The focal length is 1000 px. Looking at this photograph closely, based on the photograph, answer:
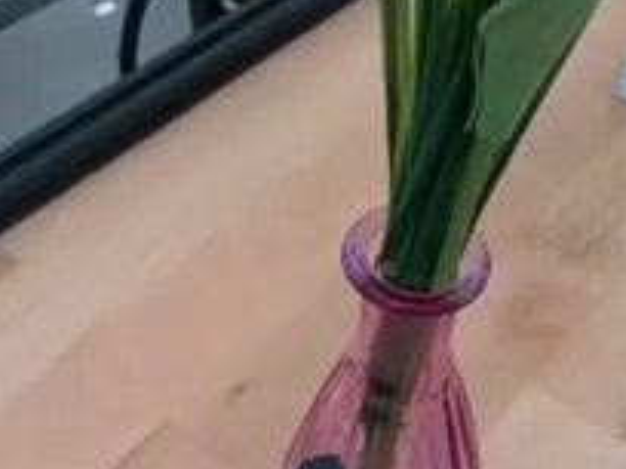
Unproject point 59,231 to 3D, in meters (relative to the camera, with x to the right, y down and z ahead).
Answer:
(-0.102, 0.000, 0.430)

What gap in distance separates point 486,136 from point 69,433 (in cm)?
22.2

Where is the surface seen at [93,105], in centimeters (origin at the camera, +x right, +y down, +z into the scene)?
(-9.2, -5.4, 45.3)

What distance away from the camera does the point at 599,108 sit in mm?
494

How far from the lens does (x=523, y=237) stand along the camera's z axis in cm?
43.3

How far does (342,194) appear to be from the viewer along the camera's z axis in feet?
1.468

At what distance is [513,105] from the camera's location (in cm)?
19.5

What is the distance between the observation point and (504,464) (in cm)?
35.6

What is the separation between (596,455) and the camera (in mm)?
358

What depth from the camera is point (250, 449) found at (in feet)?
1.181

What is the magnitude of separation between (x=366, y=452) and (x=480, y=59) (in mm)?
113

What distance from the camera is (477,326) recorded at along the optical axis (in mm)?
399

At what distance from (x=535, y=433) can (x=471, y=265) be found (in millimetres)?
162

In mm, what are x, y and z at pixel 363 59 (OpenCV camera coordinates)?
(27, -86, 511)

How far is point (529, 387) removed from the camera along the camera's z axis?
0.379m
